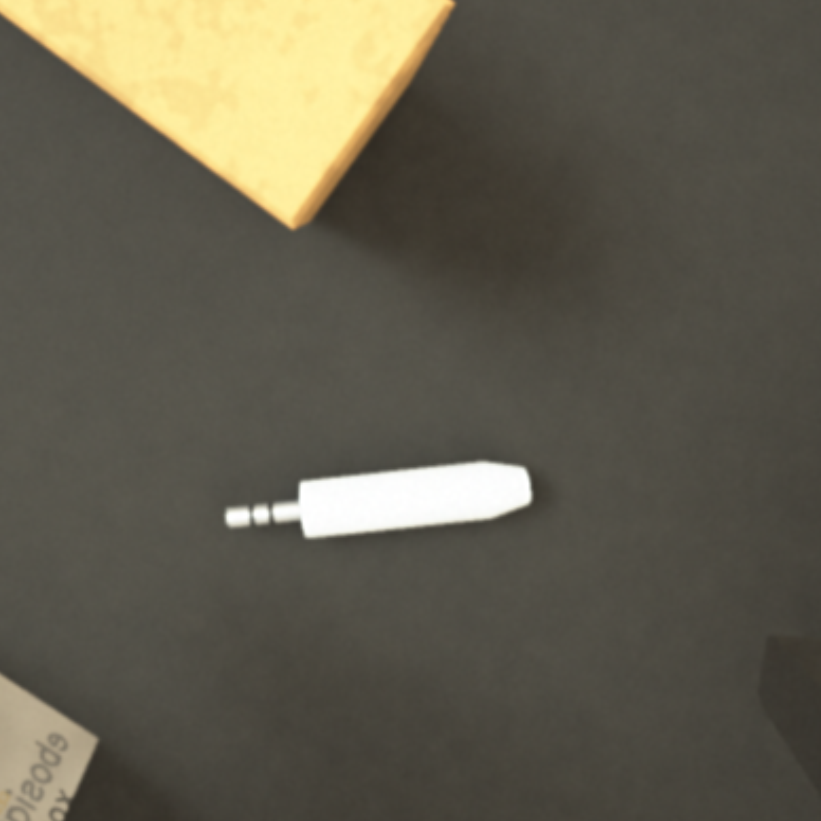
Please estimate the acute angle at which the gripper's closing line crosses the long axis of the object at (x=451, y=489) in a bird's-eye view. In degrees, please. 7
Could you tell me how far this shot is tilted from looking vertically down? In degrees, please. 15
